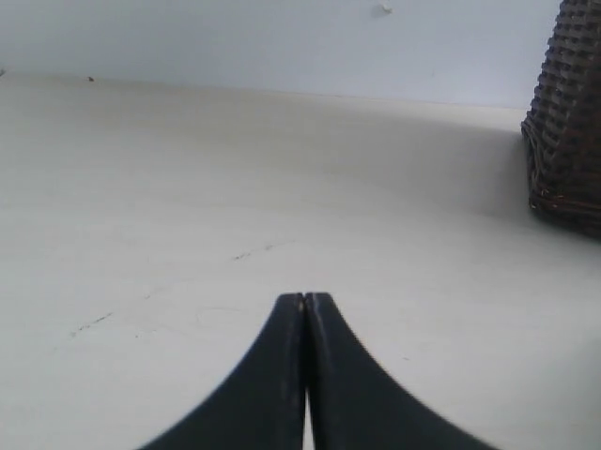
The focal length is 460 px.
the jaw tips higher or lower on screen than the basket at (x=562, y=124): Lower
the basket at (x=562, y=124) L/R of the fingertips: Right
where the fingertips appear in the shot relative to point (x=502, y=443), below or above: Above
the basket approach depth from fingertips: 32.5 cm
